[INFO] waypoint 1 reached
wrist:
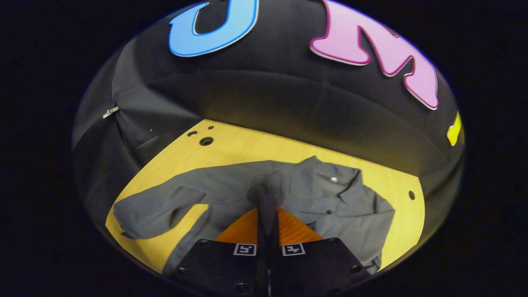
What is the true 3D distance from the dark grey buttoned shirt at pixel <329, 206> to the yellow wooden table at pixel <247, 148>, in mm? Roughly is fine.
About 313 mm

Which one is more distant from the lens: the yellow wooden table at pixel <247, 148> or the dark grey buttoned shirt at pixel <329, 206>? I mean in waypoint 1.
The yellow wooden table

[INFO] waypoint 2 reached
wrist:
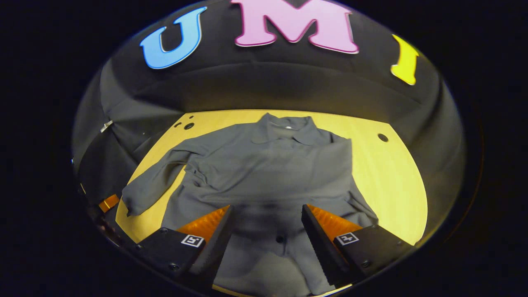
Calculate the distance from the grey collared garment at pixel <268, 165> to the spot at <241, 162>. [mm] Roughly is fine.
About 72 mm

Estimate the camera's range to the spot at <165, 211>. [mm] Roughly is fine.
About 224 mm

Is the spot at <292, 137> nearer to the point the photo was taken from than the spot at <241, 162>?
Nope

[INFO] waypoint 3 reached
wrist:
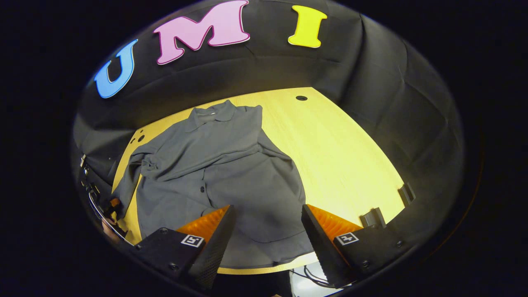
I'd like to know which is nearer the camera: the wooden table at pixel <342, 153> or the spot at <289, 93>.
The wooden table at pixel <342, 153>

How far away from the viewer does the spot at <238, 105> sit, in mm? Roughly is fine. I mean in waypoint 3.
About 548 mm

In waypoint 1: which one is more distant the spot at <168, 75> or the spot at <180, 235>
The spot at <168, 75>

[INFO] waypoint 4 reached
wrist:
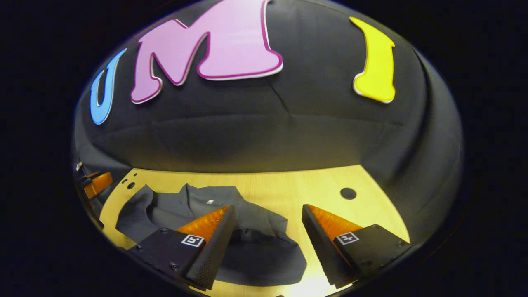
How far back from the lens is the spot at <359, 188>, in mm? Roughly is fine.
About 323 mm

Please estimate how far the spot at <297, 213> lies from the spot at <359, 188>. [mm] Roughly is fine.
About 225 mm

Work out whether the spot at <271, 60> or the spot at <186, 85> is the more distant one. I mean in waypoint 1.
The spot at <186, 85>

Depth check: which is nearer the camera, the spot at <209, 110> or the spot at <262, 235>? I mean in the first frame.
The spot at <262, 235>

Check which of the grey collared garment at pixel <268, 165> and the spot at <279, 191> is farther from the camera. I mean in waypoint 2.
The grey collared garment at pixel <268, 165>

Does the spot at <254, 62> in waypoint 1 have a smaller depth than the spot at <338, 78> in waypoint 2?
Yep

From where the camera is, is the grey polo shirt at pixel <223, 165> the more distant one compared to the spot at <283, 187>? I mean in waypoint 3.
Yep

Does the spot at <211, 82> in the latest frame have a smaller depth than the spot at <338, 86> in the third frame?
Yep

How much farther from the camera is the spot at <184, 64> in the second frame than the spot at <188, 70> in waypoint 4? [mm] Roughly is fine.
139 mm

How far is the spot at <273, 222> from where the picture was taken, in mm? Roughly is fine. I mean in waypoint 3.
About 228 mm

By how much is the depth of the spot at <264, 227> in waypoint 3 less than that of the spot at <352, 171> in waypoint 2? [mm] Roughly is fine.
86 mm

